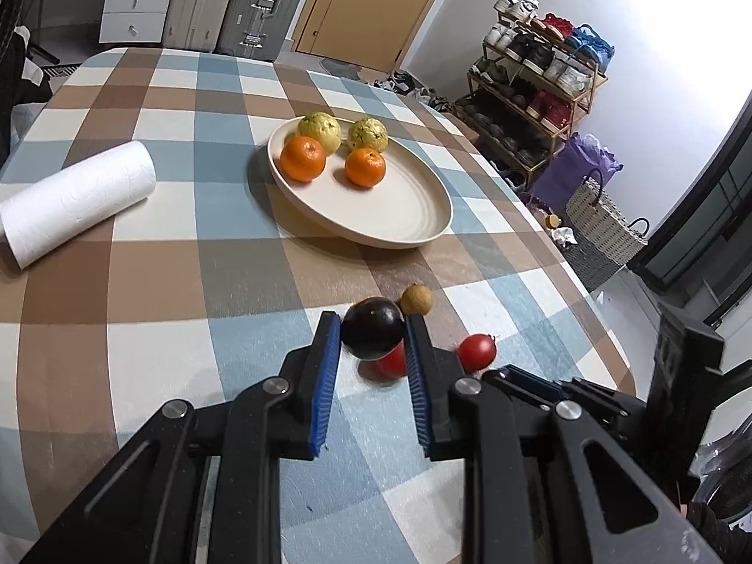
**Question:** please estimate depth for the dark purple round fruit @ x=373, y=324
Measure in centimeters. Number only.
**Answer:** 12.0

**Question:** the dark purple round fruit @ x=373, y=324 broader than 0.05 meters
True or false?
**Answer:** False

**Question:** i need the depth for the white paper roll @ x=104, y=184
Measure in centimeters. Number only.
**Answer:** 16.4

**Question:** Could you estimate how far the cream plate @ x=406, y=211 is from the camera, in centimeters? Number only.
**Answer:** 35.1

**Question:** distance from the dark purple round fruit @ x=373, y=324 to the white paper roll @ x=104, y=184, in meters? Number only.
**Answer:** 0.192

